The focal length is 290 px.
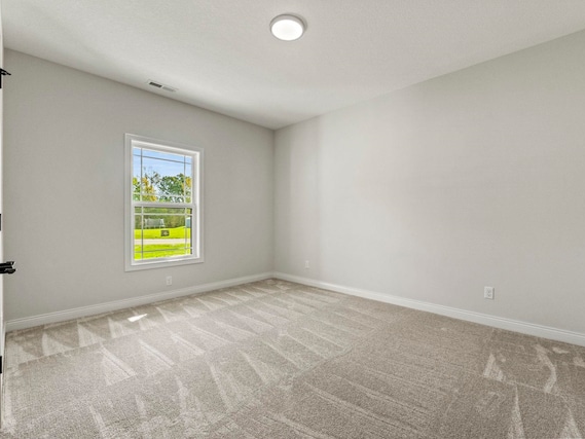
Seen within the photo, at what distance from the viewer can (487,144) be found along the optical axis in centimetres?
298

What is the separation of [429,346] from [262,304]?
201 centimetres

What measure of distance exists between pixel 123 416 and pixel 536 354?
3041 mm

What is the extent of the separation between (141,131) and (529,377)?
4.59m

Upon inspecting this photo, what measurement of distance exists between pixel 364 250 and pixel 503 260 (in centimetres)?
164

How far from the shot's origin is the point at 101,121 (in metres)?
3.47

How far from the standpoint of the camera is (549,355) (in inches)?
91.3

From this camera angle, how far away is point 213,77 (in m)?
3.43

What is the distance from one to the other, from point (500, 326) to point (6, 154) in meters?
5.12

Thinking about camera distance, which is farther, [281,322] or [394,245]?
[394,245]

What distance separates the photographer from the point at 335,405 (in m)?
1.77

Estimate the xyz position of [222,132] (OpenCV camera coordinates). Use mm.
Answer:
(-1098, -1377, 4663)

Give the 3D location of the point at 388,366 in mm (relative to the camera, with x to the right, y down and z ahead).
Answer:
(732, 1125, 2210)

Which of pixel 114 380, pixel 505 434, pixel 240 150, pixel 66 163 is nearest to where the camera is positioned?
pixel 505 434

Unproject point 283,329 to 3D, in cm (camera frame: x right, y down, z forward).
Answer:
(-9, 111, 295)

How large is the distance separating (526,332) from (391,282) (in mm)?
1448

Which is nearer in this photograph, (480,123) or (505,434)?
(505,434)

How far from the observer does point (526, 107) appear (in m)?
2.74

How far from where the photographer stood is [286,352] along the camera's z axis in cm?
247

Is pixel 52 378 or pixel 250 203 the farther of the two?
pixel 250 203

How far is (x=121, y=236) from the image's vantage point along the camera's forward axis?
3.65 metres

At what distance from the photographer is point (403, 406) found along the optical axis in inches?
68.5

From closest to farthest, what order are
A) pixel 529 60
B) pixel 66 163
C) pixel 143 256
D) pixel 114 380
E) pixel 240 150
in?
pixel 114 380
pixel 529 60
pixel 66 163
pixel 143 256
pixel 240 150
